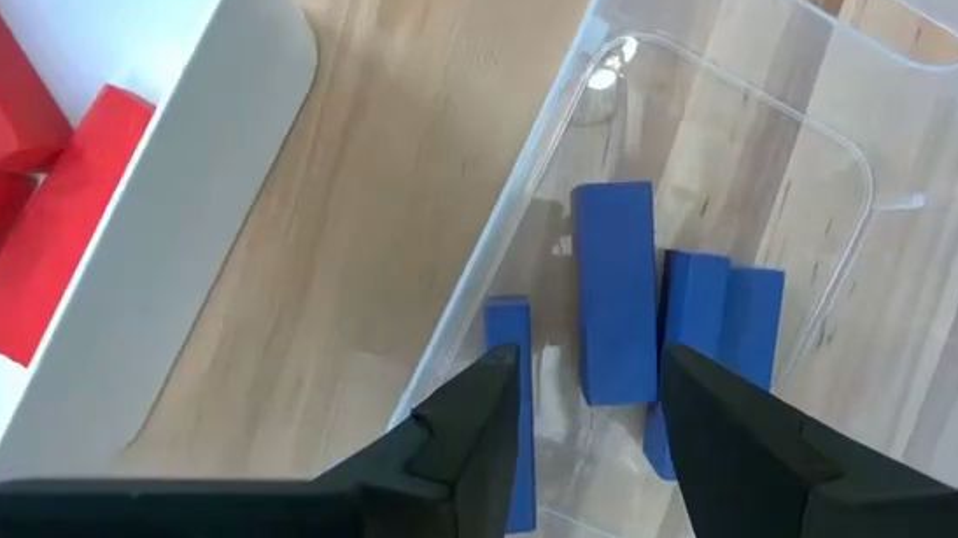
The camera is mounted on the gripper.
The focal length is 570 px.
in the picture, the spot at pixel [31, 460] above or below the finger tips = below
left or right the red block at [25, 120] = left
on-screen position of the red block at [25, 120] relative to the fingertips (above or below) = above
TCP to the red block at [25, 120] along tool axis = 76 mm
